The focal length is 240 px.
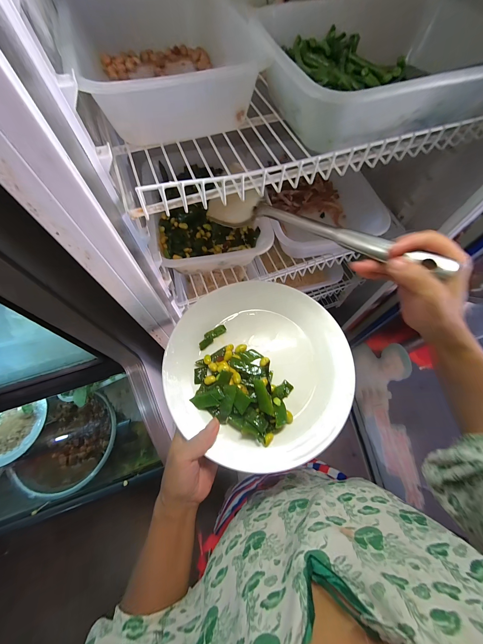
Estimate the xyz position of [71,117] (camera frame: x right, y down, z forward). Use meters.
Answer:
(-0.134, -0.161, 0.188)

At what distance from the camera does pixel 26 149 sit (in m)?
0.132

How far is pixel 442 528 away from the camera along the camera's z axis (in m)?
0.223

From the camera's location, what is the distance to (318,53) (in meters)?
0.291

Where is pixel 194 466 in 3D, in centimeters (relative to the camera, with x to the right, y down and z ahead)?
(-5.3, 16.3, 26.9)

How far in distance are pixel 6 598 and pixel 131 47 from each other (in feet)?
6.791

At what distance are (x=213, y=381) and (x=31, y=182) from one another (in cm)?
24.8

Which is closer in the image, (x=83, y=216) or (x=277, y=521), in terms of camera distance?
(x=83, y=216)

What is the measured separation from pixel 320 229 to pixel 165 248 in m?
0.270

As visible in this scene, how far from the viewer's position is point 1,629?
1.065 metres

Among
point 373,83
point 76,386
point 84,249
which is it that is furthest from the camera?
point 76,386

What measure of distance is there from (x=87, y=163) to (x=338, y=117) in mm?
243

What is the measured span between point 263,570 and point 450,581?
143 mm

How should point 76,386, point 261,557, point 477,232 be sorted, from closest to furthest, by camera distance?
point 261,557
point 477,232
point 76,386

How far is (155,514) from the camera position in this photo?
272mm

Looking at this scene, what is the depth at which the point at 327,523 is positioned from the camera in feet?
0.754

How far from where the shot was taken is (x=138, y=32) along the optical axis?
0.365 meters

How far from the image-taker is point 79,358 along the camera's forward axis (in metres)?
0.587

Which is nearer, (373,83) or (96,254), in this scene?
(96,254)

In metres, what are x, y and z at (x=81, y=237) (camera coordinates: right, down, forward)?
(-0.125, -0.067, 0.187)

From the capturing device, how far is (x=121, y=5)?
0.341m

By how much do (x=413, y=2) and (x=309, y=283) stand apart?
0.465 meters
